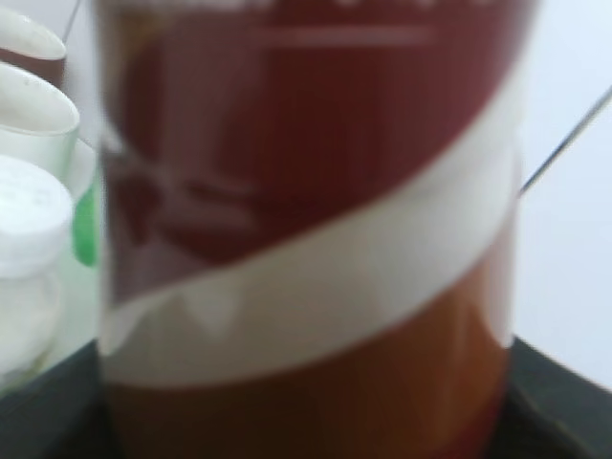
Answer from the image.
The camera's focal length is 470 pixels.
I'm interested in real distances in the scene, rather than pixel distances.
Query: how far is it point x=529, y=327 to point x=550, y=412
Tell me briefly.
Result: About 29.8 cm.
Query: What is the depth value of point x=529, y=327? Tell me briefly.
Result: Somewhere near 33.1 cm.
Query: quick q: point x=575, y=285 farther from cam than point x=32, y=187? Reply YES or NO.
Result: YES
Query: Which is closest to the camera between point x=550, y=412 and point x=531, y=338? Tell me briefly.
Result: Point x=550, y=412, by the look of it.
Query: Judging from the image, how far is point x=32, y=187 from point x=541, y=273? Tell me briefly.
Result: It comes to 30.5 cm.
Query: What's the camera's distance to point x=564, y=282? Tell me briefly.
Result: Around 31.6 cm.
